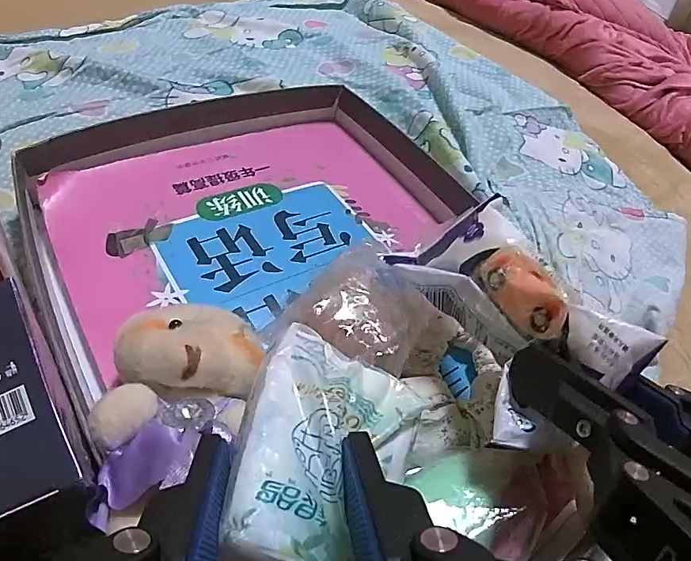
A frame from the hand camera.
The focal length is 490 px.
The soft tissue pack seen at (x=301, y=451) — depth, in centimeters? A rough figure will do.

~11 centimeters.

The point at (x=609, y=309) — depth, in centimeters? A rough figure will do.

~29 centimeters.

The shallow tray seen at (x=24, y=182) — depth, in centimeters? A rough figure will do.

~21 centimeters.

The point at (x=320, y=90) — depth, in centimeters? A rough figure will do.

~32 centimeters.

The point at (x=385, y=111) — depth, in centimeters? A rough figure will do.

~37 centimeters.

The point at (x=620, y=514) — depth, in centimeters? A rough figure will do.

~8 centimeters.

